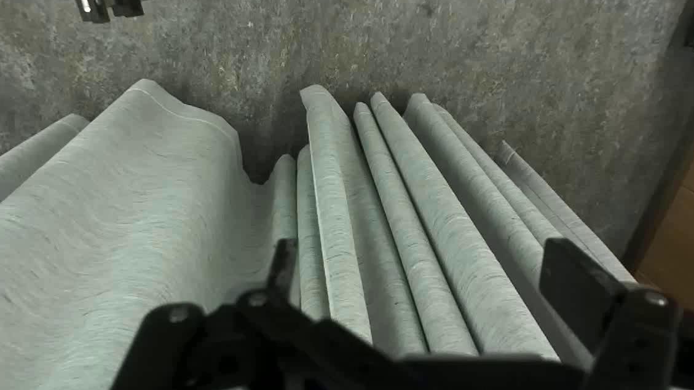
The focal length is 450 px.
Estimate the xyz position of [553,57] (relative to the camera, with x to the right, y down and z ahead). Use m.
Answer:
(0.695, -0.464, 1.548)

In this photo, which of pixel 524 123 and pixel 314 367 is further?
pixel 524 123

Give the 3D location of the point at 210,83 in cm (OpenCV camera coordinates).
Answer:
(-44.2, -36.2, 144.4)

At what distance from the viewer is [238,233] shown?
1.10m

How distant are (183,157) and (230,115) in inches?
20.89

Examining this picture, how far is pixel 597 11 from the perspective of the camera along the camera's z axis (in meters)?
1.50

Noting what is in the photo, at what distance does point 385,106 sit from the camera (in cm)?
128.1

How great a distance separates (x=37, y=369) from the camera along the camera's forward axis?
1.665ft

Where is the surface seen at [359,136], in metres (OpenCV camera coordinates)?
(0.033, -0.160, 1.239)

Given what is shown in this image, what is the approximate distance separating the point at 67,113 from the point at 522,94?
152.0 centimetres

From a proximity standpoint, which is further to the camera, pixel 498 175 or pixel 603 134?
pixel 603 134

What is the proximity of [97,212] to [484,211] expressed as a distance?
2.256 ft

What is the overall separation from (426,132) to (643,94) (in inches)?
38.47

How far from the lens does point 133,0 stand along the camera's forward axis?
538 mm

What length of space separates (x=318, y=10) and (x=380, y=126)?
44.5cm

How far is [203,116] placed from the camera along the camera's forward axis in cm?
125.1

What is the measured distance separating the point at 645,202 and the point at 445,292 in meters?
1.65

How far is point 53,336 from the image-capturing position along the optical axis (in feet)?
1.80

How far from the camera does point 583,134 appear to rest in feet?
5.57

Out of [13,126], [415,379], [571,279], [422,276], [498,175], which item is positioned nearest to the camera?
[415,379]

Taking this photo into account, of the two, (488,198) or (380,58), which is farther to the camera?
(380,58)

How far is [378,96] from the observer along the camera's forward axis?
1.37 meters

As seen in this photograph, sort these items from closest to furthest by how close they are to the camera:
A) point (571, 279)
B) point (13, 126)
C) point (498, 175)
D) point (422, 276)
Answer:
point (571, 279)
point (422, 276)
point (498, 175)
point (13, 126)
